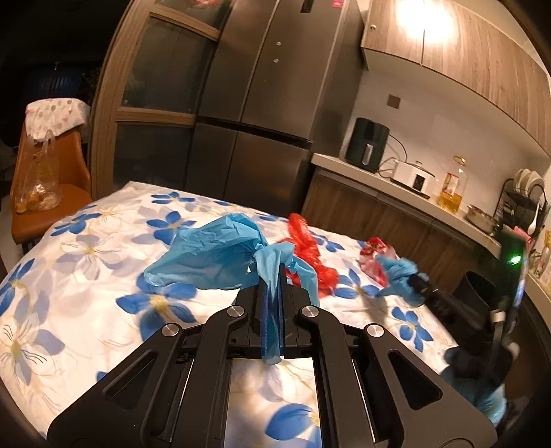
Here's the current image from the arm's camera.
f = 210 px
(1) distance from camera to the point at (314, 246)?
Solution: Its depth is about 0.285 m.
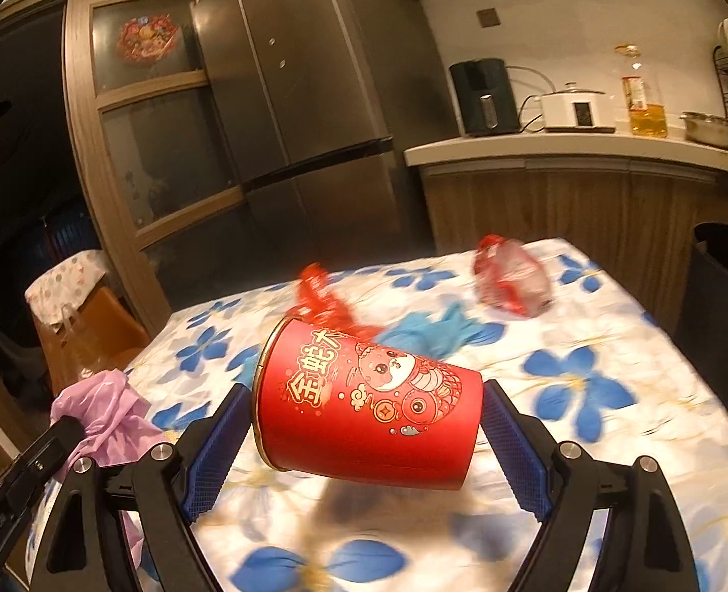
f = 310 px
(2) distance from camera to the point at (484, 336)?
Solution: Its depth is about 0.269 m.
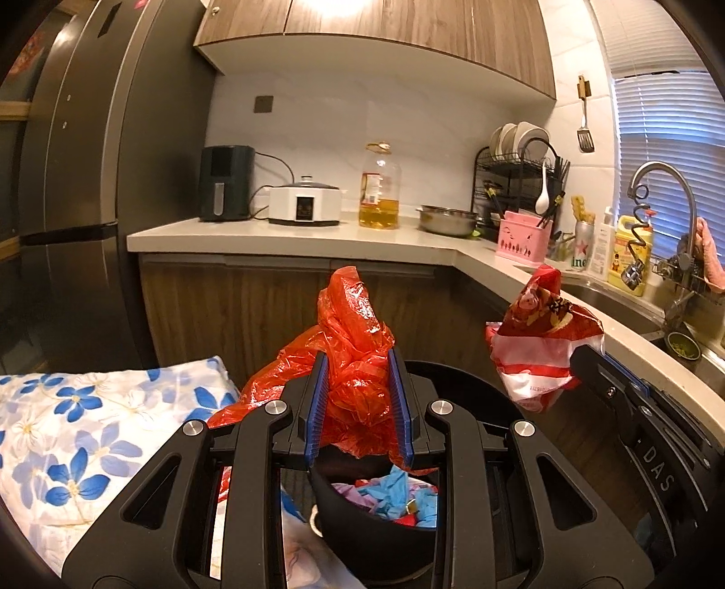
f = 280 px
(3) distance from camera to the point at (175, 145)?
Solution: Its depth is about 0.772 m.
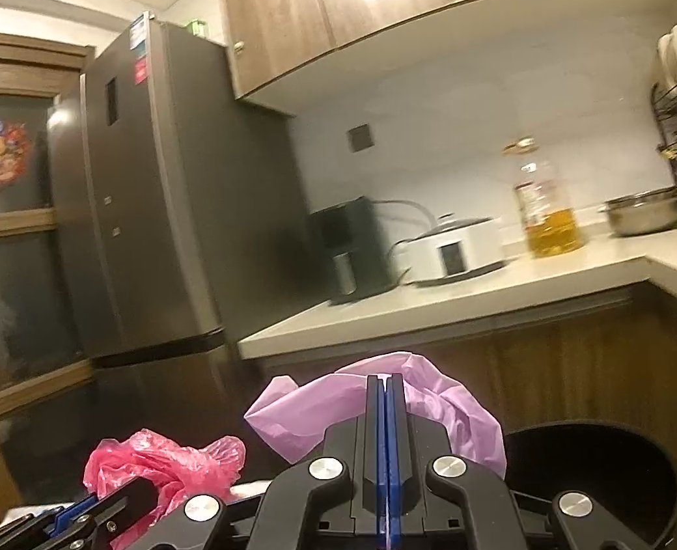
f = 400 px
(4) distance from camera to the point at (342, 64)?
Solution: Its depth is about 1.142 m.
